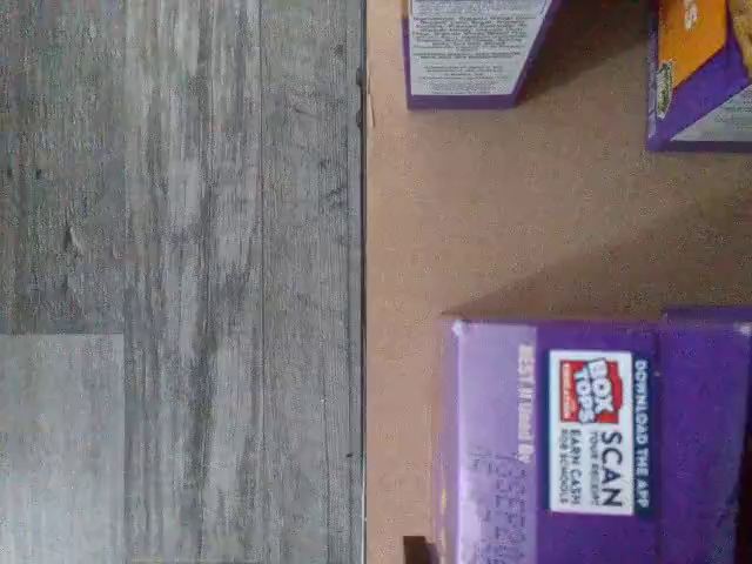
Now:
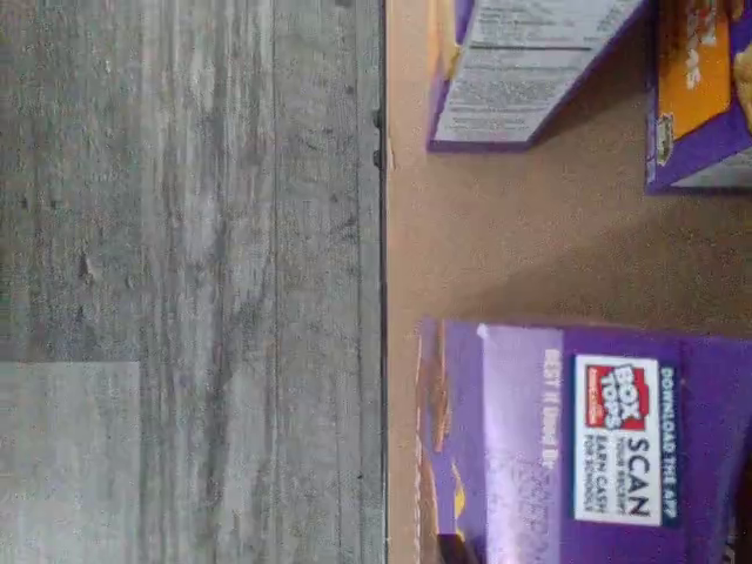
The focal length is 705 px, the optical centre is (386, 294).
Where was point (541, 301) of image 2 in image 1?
[530, 269]
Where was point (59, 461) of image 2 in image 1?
[45, 434]
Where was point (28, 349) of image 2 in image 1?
[14, 321]
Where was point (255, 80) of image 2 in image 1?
[241, 41]
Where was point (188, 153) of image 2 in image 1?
[172, 119]
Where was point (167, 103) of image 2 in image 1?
[152, 68]
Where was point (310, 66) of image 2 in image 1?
[298, 25]
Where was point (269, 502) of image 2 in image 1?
[255, 479]
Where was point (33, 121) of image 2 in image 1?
[18, 89]
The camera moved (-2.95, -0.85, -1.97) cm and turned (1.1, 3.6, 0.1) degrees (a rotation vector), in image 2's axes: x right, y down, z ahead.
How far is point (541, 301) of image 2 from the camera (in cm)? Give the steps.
Match in image 1: (530, 269)
Lens distortion: small
With the camera's turn undone = (530, 269) rotated by (-1.1, -3.6, -0.1) degrees = (484, 283)
Shift in x = 484 - 541 = -57 px
Pixels from centre = 484 - 386 = 98 px
Depth = (focal length * move right - pixels from centre * move ahead) / shift = (705 * (-2.95) - 98 * (-1.97)) / (-57) = (-2079.75 - (-193.06)) / (-57) = -1886.69 / (-57) = 33.1 cm
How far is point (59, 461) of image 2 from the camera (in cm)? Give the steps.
Match in image 1: (45, 434)
Lens distortion: small
With the camera's turn undone = (45, 434) rotated by (-1.1, -3.6, -0.1) degrees = (-13, 454)
Shift in x = -13 - 59 = -72 px
Pixels from centre = -13 - 386 = -399 px
Depth = (focal length * move right - pixels from centre * move ahead) / shift = (705 * (-2.95) - (-399) * (-1.97)) / (-72) = (-2079.75 - 786.03) / (-72) = -2865.78 / (-72) = 39.8 cm
